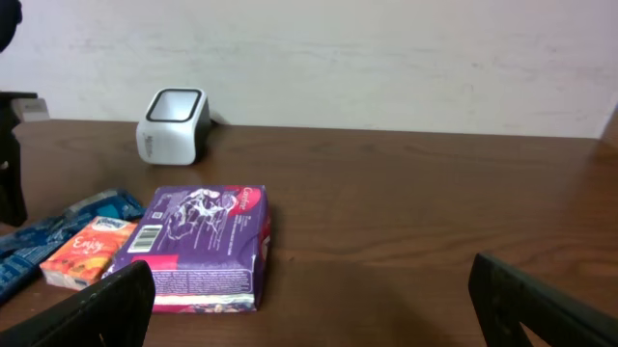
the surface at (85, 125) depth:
23.6 in
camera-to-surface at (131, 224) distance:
12.4 in
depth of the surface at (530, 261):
12.7 in
